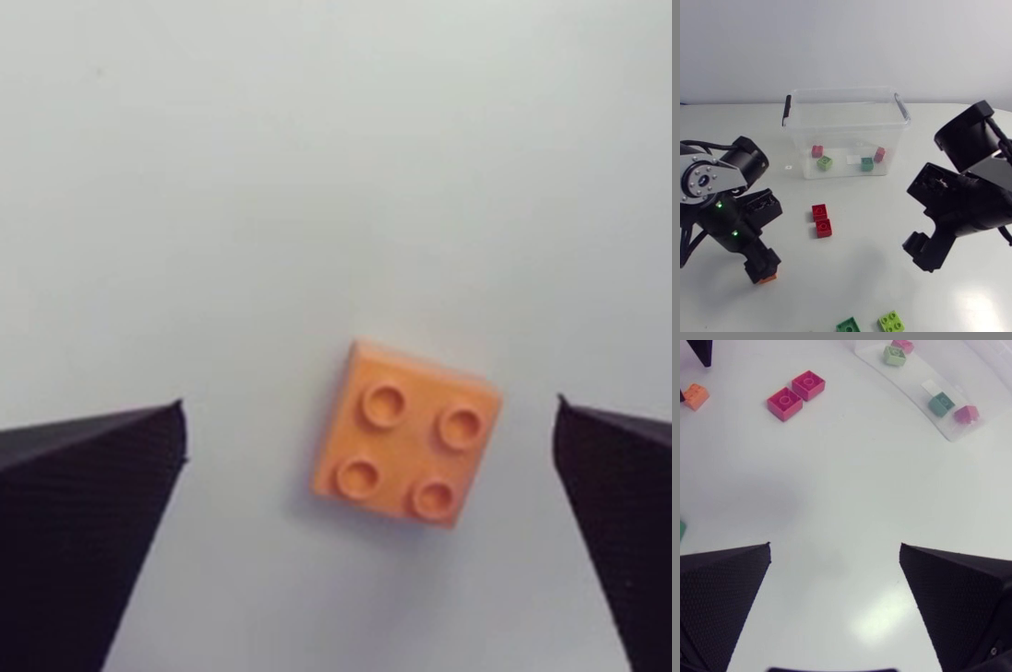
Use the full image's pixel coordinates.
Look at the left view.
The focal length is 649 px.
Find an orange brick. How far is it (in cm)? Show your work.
Position in the image: (409, 436)
Opposite edges: (329, 414), (478, 463)
Apparent size = sqrt((478 - 329)^2 + (463 - 414)^2) = 157 px
Physical size ≈ 3.2 cm
Depth = focal length * physical size / apparent size = 649 * 3.2 / 157 = 13.2 cm
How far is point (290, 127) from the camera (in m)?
0.14
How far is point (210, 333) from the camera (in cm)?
14.3
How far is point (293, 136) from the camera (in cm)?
14.4
